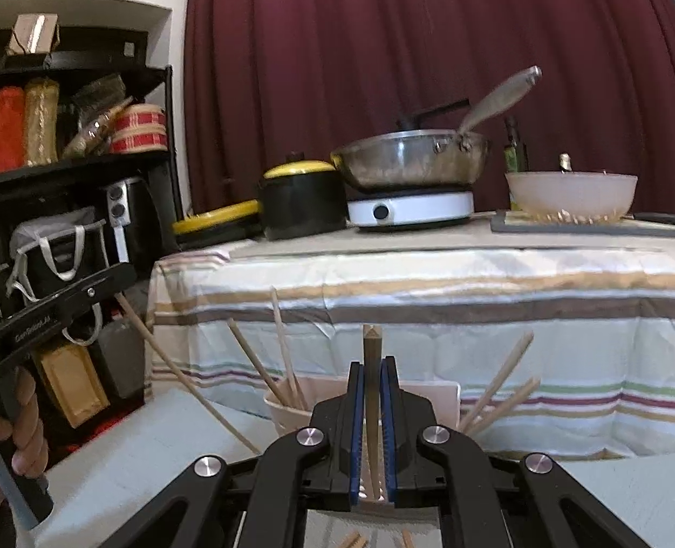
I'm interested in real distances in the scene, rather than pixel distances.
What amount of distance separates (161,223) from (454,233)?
1.021 m

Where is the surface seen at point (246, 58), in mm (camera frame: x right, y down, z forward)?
(-372, -832, 1049)

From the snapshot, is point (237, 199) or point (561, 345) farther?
point (237, 199)

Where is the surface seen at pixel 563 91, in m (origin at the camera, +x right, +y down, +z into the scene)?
(0.593, -0.512, 0.639)

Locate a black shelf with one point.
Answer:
(66, 169)

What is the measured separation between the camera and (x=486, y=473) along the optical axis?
56 millimetres

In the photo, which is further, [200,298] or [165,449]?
[200,298]

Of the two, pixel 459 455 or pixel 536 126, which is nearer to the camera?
pixel 459 455

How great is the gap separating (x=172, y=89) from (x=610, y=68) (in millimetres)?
1458

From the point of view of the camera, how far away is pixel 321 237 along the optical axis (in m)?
0.697

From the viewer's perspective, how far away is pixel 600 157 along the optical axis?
63.8 cm

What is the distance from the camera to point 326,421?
85mm

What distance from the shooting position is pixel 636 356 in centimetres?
28.7

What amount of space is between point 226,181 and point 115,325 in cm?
66.1

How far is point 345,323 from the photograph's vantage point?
0.493 m

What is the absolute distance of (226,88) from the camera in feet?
3.545

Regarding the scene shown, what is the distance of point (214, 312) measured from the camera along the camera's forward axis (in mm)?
654

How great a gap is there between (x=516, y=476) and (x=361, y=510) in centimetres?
31.8
